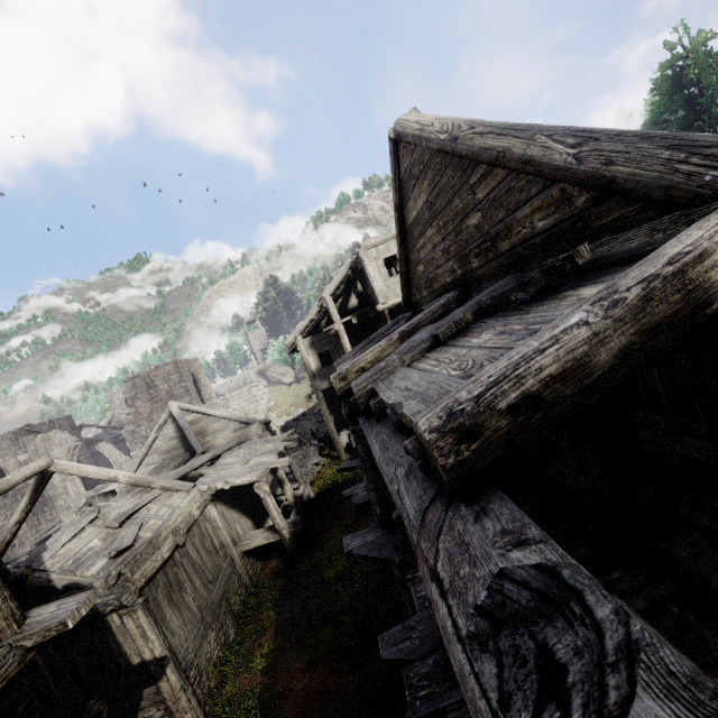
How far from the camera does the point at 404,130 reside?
18.4ft

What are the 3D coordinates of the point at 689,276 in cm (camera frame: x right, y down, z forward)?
(162, -40, 176)

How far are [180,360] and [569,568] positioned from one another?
34110mm

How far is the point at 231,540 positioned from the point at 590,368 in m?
15.4

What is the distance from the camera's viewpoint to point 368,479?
233 inches

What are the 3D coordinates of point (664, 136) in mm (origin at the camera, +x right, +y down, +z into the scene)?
(1993, -1451, 2340)

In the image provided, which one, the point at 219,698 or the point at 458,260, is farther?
the point at 219,698

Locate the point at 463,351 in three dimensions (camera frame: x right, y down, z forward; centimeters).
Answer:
(89, -6, 303)

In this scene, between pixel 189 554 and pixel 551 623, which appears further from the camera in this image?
pixel 189 554

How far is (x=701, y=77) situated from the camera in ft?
67.4

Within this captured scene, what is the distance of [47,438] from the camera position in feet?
95.6

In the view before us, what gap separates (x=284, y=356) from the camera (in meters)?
52.1

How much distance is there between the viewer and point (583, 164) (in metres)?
2.78

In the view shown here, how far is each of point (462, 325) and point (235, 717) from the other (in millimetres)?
10275

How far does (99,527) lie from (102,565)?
1737 millimetres

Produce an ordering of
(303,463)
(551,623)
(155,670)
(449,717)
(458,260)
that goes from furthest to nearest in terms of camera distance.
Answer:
(303,463), (155,670), (458,260), (449,717), (551,623)

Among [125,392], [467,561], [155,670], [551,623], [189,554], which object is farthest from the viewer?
[125,392]

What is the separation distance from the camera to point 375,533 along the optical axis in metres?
5.89

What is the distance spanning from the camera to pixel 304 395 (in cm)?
4194

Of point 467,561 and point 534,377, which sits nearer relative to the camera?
point 467,561

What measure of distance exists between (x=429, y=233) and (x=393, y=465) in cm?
506

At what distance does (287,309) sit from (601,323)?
74544mm

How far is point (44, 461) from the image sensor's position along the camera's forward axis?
12.7m
